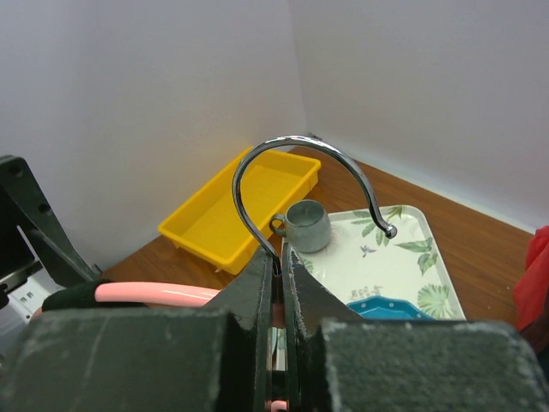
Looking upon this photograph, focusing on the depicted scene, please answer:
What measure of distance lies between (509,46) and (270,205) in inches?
22.55

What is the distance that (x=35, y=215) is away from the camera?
0.240m

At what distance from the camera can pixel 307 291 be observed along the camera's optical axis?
91 mm

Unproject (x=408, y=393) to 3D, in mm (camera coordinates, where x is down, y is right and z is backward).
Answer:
(16, 11, -29)

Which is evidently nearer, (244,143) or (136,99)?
(136,99)

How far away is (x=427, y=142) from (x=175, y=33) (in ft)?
2.006

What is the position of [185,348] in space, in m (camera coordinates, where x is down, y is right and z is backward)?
(0.013, -0.009, -0.032)

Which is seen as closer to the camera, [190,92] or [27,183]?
[27,183]

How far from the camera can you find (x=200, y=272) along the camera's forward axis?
753mm

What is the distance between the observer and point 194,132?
857 millimetres

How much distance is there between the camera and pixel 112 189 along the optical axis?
786 millimetres

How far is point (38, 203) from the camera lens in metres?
0.244

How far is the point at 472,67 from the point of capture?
1.981 feet

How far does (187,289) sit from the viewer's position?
0.517ft

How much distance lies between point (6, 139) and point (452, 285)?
2.804ft

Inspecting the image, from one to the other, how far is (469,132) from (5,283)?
2.488 ft

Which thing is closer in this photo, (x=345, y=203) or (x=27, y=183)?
(x=27, y=183)

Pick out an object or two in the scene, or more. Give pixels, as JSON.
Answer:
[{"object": "metal hook", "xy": [296, 139]}]
